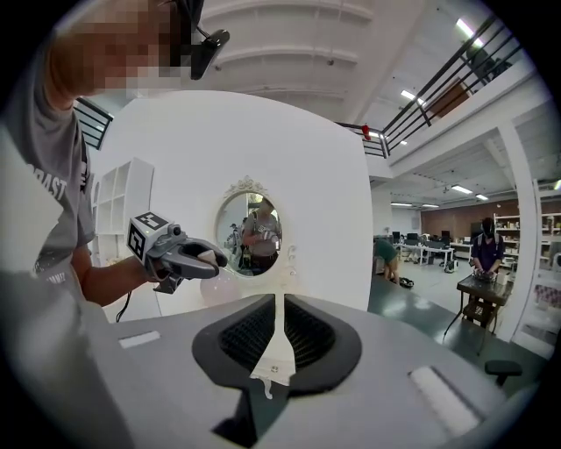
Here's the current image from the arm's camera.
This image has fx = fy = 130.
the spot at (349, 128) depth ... 8.7 feet.
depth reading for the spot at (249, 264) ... 2.9 feet.
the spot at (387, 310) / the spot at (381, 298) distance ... 1.5 feet.
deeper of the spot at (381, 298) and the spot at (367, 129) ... The spot at (367, 129).
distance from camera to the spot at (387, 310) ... 5.5 feet.
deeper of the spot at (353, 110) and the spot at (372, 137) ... The spot at (353, 110).
